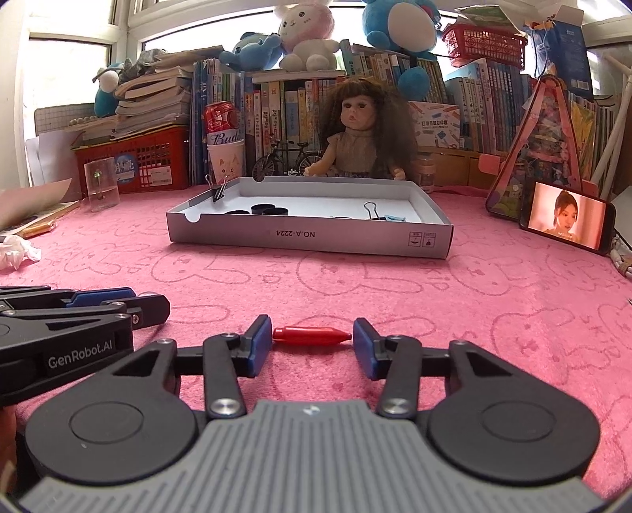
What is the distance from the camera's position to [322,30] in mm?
557

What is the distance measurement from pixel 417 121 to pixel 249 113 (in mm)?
362

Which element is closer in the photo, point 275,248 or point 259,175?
point 275,248

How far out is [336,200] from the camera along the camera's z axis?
0.461m

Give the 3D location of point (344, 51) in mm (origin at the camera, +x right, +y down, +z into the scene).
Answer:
(71, -448, 546)

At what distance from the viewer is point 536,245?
0.302 m

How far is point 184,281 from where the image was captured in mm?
230

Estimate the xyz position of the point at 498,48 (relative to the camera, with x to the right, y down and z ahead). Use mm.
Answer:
(436, -476, 462)

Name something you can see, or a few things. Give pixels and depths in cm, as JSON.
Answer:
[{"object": "red pen cap", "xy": [311, 336], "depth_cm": 15.5}]

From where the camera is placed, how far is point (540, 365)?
129mm

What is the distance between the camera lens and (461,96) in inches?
20.18

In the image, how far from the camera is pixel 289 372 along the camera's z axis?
0.146 meters

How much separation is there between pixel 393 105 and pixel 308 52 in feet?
0.920

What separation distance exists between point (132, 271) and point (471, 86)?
68.5 centimetres

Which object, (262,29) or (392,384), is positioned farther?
(262,29)

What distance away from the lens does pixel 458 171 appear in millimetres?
552

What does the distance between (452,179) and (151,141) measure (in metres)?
0.677

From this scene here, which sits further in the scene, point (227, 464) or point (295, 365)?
point (295, 365)
